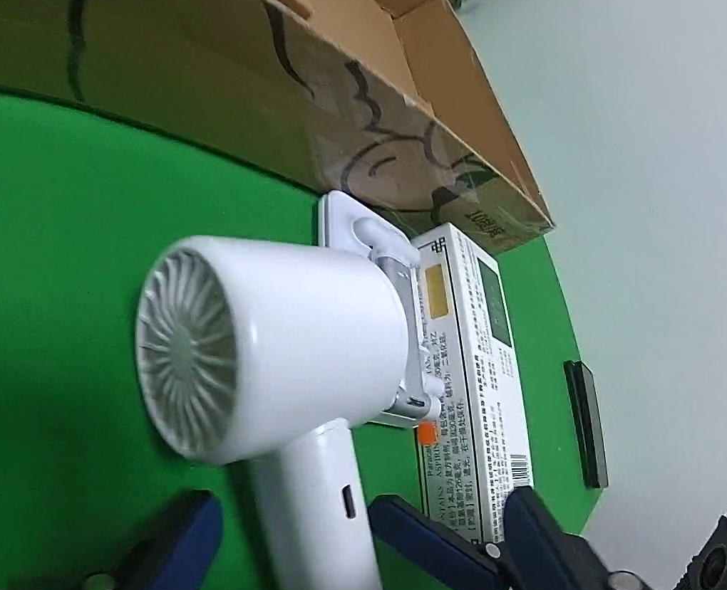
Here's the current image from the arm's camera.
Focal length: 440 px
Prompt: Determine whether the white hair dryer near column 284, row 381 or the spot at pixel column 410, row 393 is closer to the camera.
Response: white hair dryer near column 284, row 381

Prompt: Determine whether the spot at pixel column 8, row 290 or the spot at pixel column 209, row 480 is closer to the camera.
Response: spot at pixel column 8, row 290

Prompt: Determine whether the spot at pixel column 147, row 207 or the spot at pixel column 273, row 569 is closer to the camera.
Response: spot at pixel column 273, row 569

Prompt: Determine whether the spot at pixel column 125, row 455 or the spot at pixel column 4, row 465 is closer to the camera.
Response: spot at pixel column 4, row 465

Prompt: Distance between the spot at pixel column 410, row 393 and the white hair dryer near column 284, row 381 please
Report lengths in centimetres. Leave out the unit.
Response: 9.8

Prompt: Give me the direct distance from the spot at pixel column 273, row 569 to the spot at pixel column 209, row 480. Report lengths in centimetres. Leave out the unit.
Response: 3.4

